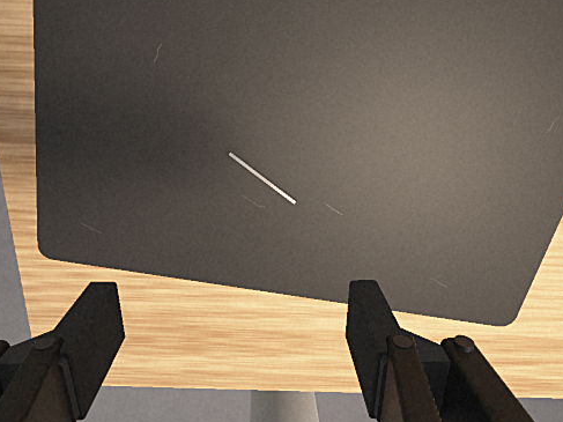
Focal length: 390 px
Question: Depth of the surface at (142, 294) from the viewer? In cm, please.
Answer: In camera coordinates, the surface at (142, 294) has a depth of 28.9 cm.

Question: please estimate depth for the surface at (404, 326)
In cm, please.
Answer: The z-distance from the camera to the surface at (404, 326) is 30.9 cm.

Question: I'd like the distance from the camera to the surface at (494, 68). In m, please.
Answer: The distance between the lens and the surface at (494, 68) is 0.246 m.

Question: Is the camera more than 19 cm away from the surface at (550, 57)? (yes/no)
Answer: Yes.

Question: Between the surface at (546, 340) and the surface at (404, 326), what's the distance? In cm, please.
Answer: Measured in 3D, the distance from the surface at (546, 340) to the surface at (404, 326) is 11.5 cm.

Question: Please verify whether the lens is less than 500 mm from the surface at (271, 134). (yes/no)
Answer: Yes.

